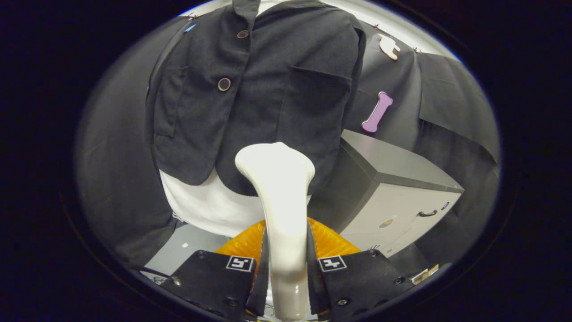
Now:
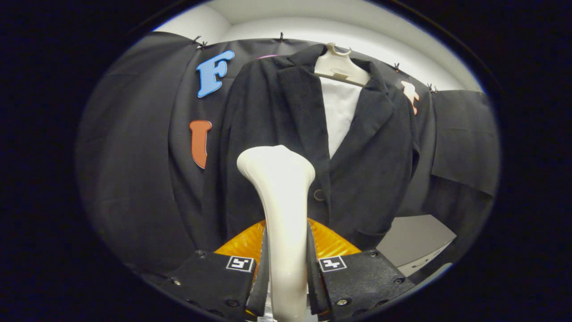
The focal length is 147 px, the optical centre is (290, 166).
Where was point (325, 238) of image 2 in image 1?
on the gripper
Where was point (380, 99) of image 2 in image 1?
out of view
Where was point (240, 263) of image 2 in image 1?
on the gripper
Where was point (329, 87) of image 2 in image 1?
out of view
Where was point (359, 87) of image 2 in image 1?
out of view
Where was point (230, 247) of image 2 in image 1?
on the gripper
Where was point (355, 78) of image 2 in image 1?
out of view
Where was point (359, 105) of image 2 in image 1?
out of view
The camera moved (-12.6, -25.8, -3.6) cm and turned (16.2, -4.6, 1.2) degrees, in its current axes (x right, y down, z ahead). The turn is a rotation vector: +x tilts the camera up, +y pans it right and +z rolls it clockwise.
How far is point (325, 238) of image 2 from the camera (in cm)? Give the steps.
Same point in image 1: it moves with the camera, so can't triangulate
Depth by eye: about 9.9 cm
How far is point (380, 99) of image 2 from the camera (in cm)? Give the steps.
Same point in image 1: out of view, so can't triangulate
Depth by eye: about 20.8 cm
